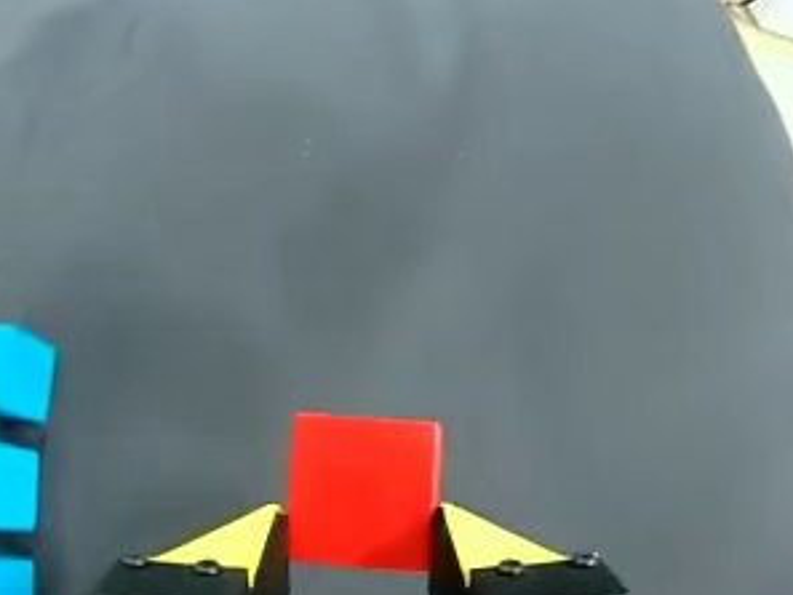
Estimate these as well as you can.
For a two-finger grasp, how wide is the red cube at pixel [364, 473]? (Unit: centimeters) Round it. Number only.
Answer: 3
